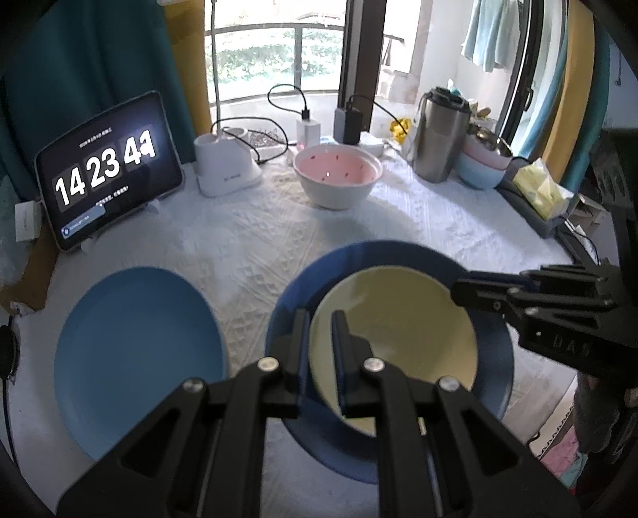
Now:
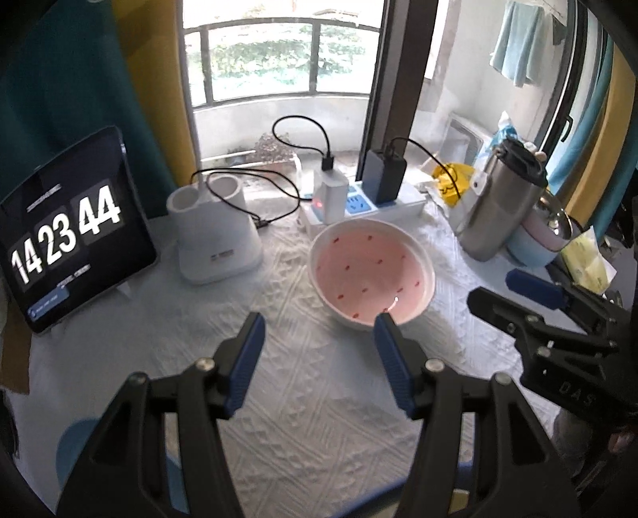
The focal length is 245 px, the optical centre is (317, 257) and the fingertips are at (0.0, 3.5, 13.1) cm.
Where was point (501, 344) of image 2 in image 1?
[457, 232]
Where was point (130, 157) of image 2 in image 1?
[167, 114]
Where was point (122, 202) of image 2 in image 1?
[160, 142]
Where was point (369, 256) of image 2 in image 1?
[338, 171]
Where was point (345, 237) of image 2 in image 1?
[319, 156]
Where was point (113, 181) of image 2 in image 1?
[154, 127]
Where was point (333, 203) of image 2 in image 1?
[310, 138]
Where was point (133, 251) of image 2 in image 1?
[165, 177]
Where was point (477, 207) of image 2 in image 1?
[420, 139]
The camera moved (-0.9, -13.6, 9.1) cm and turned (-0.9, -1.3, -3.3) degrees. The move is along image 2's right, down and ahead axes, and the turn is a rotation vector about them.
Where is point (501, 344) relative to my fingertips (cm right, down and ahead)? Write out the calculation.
Same point in image 1: (457, 232)
Lens distortion: too large to triangulate
Depth by eye ≈ 21.9 cm
Right of the camera ≈ 22.4 cm
Down from the camera ≈ 10.6 cm
From the fingertips = (right, down, depth) - fingertips = (22.4, 10.6, 21.9) - (0.0, 3.5, 13.1) = (22.4, 7.1, 8.8) cm
Between the fingers? no
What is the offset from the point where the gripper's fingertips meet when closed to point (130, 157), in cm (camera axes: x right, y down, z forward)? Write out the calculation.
Same point in image 1: (167, 114)
Lens distortion: too large to triangulate
Depth by eye ≈ 19.9 cm
Right of the camera ≈ -21.1 cm
Down from the camera ≈ -11.2 cm
From the fingertips = (right, down, depth) - fingertips = (-21.1, -11.2, 19.9) - (0.0, 3.5, 13.1) = (-21.1, -14.7, 6.8) cm
Between the fingers? no
